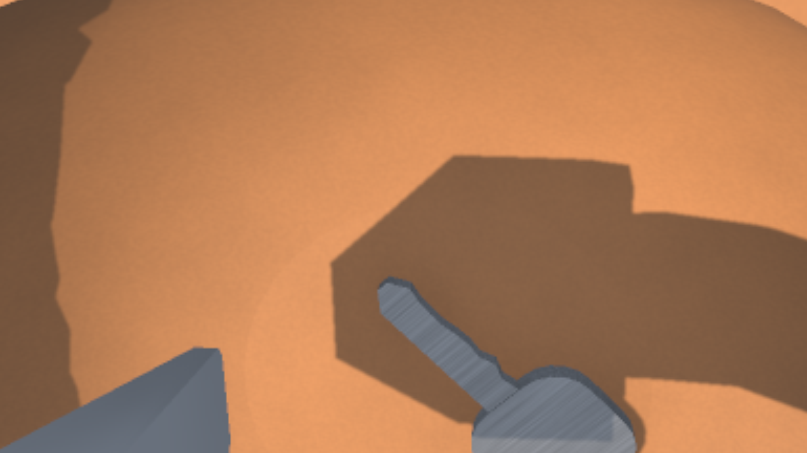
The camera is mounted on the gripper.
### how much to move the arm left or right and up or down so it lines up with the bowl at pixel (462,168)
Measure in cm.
Left by 1.0 centimeters and up by 2.6 centimeters.

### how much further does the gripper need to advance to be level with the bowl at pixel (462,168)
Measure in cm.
Approximately 2.0 centimeters.

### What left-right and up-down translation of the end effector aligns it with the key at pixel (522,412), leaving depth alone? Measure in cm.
Left by 0.1 centimeters and down by 1.4 centimeters.

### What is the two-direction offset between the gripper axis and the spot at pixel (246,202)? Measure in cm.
Left by 4.2 centimeters and up by 2.0 centimeters.

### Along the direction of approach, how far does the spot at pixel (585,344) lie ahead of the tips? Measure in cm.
Approximately 2.0 centimeters.

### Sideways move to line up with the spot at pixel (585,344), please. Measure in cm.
Right by 0.8 centimeters.

